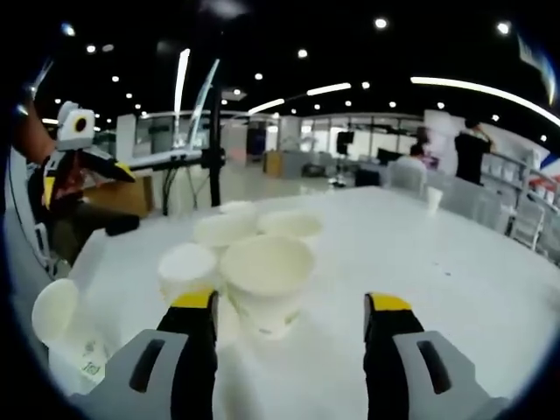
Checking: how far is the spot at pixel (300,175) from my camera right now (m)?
Roughly 5.21 m.
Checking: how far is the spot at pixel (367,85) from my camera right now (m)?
Roughly 2.92 m.
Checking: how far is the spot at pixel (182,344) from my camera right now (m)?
Roughly 0.05 m.
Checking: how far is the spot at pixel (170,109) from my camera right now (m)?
Roughly 4.47 m.
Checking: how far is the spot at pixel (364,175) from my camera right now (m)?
Roughly 4.02 m.
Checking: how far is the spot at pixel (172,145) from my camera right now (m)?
Roughly 4.89 m.
